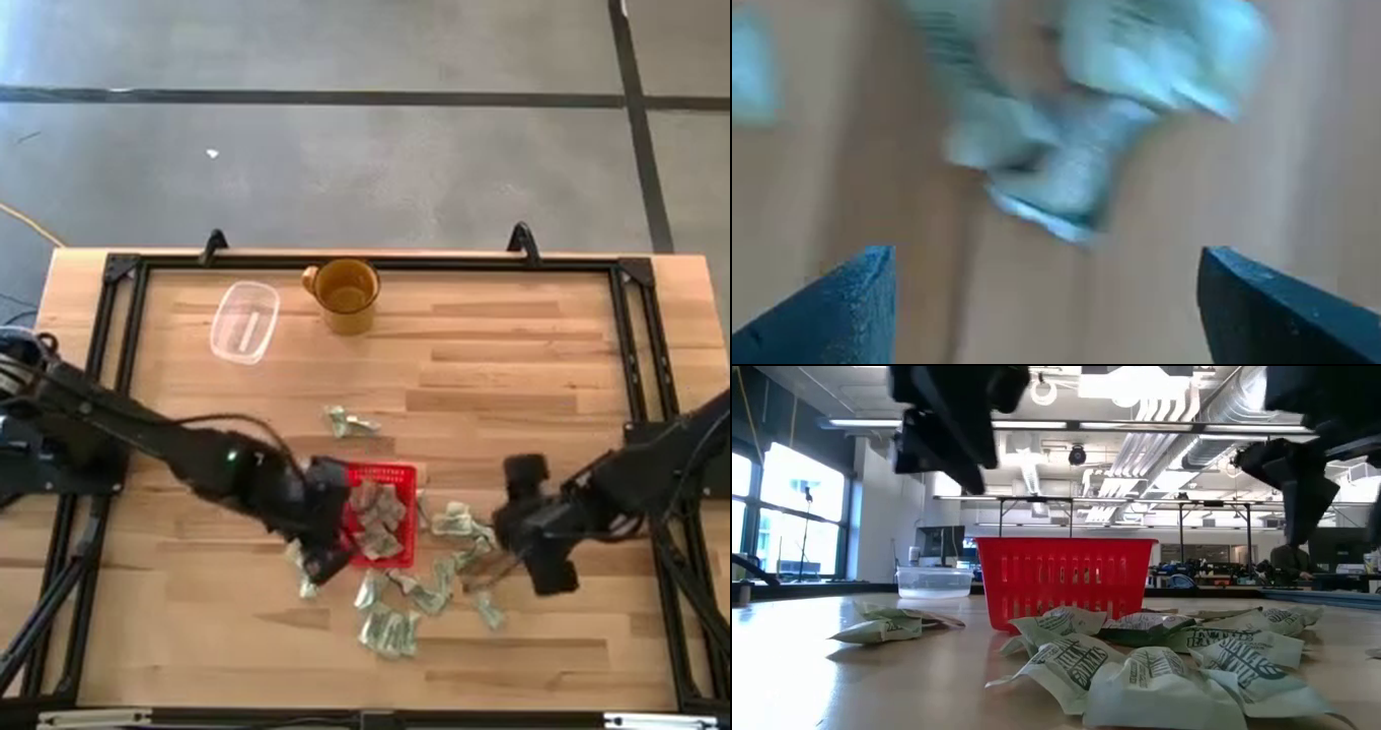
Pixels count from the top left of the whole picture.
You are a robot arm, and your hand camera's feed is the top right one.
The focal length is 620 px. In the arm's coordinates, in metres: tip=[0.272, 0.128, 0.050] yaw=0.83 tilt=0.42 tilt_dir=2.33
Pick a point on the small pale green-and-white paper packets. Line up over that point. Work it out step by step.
Small pale green-and-white paper packets: pixel (1151, 10)
Where the gripper would land: (1031, 245)
Gap right in the picture ~ 0.032 m
Gap up in the picture ~ 0.063 m
Picture right, in the arm's axes = (cos(yaw), sin(yaw)) = (cos(0.83), sin(0.83)) = (0.675, 0.738)
Picture up, in the arm's axes = (-sin(yaw), cos(yaw)) = (-0.738, 0.675)
Move = gap right * picture right + gap up * picture up = 0.032 * (0.675, 0.738) + 0.063 * (-0.738, 0.675) = (-0.025, 0.066) m
Goal = tip + move = (0.272, 0.128) + (-0.025, 0.066) = (0.247, 0.194) m
Distance to move = sqrt((-0.025)**2 + 0.066**2) = 0.071 m
Lined up before moving (within 0.02 m)? 0.071 >= 0.02, so no
